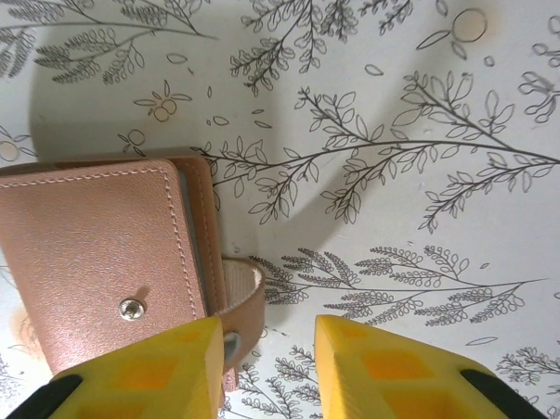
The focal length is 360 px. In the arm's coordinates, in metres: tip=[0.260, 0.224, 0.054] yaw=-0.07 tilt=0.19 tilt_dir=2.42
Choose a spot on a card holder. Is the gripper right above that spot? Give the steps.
Card holder: at (110, 247)
Going straight down, the gripper lands at: (286, 255)
Gap right in the image ≈ -0.056 m
Gap up in the image ≈ 0.010 m
Image right, in the arm's axes = (cos(yaw), sin(yaw)) = (cos(-0.07), sin(-0.07)) = (0.998, -0.070)
Image up, in the arm's axes = (-sin(yaw), cos(yaw)) = (0.070, 0.998)
Move = gap right * image right + gap up * image up = -0.056 * (0.998, -0.070) + 0.010 * (0.070, 0.998) = (-0.055, 0.014) m
Target = tip + move = (0.260, 0.224) + (-0.055, 0.014) = (0.205, 0.238) m
Length of the move = sqrt((-0.055)^2 + 0.014^2) = 0.057 m
Lined up (within 0.02 m)? 0.057 >= 0.02, so no
